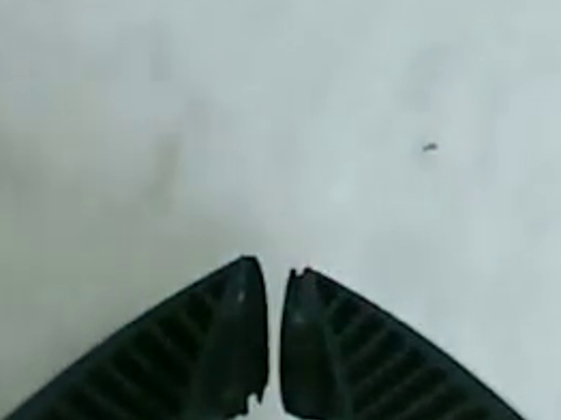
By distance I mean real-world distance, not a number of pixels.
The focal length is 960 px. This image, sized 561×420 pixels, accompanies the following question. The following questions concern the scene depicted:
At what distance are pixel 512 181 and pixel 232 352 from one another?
0.176ft

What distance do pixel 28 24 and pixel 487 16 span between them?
2.76 inches

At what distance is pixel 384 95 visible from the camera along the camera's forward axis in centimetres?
14.7

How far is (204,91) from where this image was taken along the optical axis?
14.7 centimetres

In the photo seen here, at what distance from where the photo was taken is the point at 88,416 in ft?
0.346

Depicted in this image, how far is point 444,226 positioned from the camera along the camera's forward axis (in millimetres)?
145

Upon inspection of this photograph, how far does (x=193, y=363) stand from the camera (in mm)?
115

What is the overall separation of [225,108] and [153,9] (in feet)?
0.062

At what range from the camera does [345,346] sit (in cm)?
11.7

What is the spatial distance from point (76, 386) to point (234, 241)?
4.1cm

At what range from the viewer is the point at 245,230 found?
14.5 centimetres

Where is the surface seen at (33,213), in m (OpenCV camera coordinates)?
(-0.036, 0.000, 0.144)

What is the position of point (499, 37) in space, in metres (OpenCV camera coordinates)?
(0.034, -0.027, 0.149)

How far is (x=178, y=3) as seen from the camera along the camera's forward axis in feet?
0.487

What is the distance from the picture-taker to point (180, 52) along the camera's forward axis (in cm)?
14.8

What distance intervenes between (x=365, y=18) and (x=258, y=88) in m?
0.020

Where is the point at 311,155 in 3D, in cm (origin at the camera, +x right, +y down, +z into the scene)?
(0.5, -0.8, 14.6)

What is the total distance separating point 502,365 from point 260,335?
0.126 feet
